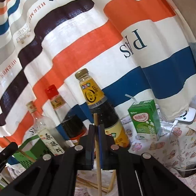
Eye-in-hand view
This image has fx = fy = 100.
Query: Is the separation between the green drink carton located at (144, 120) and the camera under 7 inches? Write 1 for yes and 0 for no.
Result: 0
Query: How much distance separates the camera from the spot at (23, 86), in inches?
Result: It's 12.7 inches away.
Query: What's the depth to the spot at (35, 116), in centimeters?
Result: Somewhere near 28.9 centimeters.
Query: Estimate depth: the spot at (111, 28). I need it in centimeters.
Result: The spot at (111, 28) sits about 21.4 centimeters away.
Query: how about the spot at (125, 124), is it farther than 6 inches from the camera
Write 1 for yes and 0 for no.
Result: 1
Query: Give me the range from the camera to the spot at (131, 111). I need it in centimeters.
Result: I'd estimate 25.0 centimeters.
